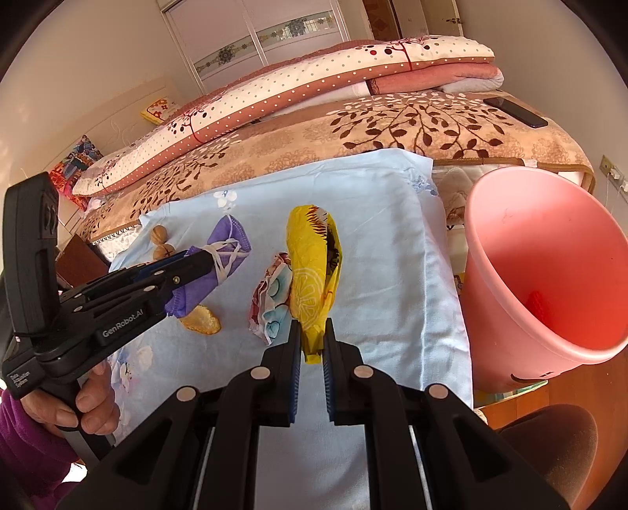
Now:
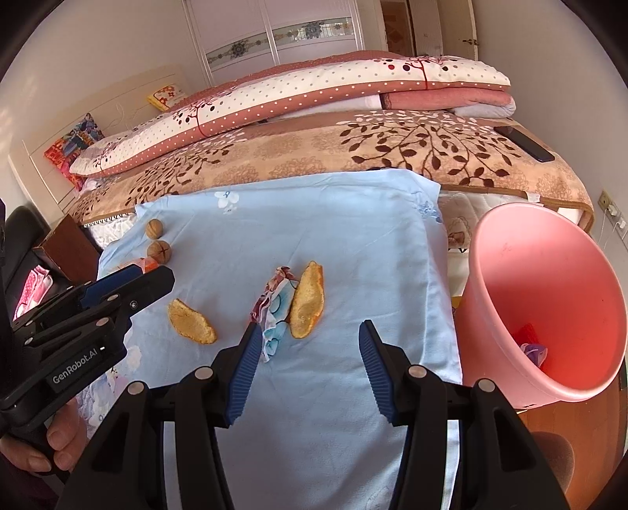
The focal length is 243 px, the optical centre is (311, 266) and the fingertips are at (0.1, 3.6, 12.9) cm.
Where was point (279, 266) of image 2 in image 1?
[277, 253]
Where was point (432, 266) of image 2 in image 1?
[428, 237]
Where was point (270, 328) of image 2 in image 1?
[268, 310]
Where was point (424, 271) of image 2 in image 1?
[420, 241]
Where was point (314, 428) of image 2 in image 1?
[319, 408]
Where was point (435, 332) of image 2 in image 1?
[436, 300]
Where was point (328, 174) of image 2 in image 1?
[321, 162]
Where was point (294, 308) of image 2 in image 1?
[293, 290]
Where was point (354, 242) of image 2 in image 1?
[350, 222]
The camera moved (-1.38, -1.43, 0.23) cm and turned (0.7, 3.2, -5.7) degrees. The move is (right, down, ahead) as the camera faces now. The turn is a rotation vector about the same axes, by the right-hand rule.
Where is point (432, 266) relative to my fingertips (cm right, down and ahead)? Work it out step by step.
In image 1: (428, 237)
Lens distortion: small
Corrected for the turn = (428, 237) rotated by (-0.7, -3.2, 5.7) degrees = (414, 251)
Parallax in x = 414 − 432 = -18 px
Pixels from centre = 414 − 311 = 103 px
Depth = (focal length × move right − pixels from centre × move ahead) / parallax = (243 × (-1.38) − 103 × 0.23) / (-18) = (-335.34 − 23.69) / (-18) = -359.03 / (-18) = 19.9 cm
Right of the camera ≈ 10.8 cm
Down from the camera ≈ 0.0 cm
From the fingertips = (right, down, depth) − fingertips = (10.8, 0.0, 19.9) − (0.1, 3.6, 12.9) = (10.7, -3.6, 7.0) cm
Between the fingers? no
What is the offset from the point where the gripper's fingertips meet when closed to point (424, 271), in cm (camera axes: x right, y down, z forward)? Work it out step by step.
In image 1: (420, 241)
Lens distortion: small
Corrected for the turn = (420, 241) rotated by (-0.7, -3.2, 5.7) degrees = (406, 255)
Parallax in x = 406 − 424 = -18 px
Pixels from centre = 406 − 311 = 95 px
Depth = (focal length × move right − pixels from centre × move ahead) / parallax = (243 × (-1.38) − 95 × 0.23) / (-18) = (-335.34 − 21.85) / (-18) = -357.19 / (-18) = 19.8 cm
Right of the camera ≈ 10.0 cm
Down from the camera ≈ 0.4 cm
From the fingertips = (right, down, depth) − fingertips = (10.0, 0.4, 19.8) − (0.1, 3.6, 12.9) = (9.9, -3.2, 6.9) cm
Between the fingers? no
